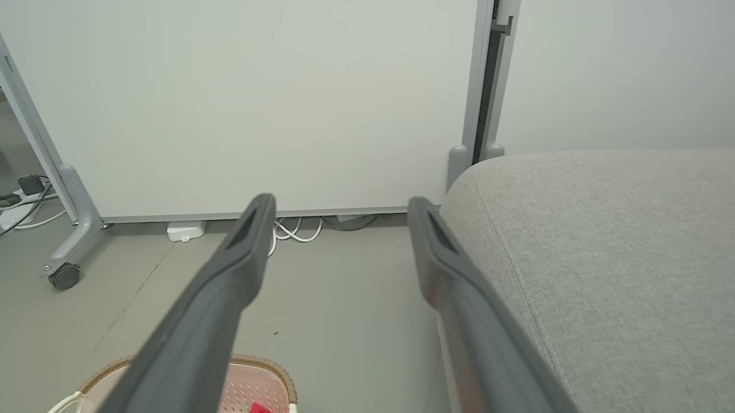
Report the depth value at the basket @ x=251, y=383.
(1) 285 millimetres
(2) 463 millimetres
(2)
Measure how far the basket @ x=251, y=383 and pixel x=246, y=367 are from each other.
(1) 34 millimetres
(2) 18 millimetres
(1)
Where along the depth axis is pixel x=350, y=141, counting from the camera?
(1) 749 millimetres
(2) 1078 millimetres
(1)
